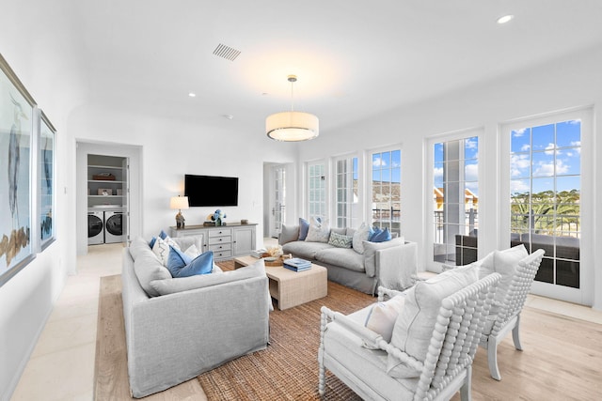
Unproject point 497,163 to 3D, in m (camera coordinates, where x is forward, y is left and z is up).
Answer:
(3.79, -2.62, 0.49)

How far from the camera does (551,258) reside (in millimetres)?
3455

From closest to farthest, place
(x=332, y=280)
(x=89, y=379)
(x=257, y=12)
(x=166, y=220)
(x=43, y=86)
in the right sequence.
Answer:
(x=89, y=379) < (x=257, y=12) < (x=43, y=86) < (x=332, y=280) < (x=166, y=220)

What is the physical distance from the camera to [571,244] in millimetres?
3312

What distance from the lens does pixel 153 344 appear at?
1786mm

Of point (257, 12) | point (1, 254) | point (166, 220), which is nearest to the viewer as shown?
point (1, 254)

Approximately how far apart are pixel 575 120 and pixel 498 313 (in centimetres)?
283

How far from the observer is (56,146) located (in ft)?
11.5

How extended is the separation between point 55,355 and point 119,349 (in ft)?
1.57

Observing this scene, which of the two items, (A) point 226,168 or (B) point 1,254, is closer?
(B) point 1,254

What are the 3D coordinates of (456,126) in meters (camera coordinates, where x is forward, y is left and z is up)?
(4.15, -2.28, 1.09)

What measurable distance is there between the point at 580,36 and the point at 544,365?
2.99 m

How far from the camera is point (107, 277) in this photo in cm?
438

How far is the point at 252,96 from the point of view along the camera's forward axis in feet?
13.8

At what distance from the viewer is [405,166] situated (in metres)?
4.84

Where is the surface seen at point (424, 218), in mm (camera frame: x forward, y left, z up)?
(4633, -2021, -292)

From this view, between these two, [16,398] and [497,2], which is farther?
[497,2]

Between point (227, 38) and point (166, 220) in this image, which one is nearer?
point (227, 38)

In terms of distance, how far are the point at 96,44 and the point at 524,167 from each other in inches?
200

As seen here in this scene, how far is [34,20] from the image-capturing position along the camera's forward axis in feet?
6.75

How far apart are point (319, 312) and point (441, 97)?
357 centimetres

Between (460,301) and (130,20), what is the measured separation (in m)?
3.17

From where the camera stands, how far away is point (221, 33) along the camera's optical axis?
262 cm
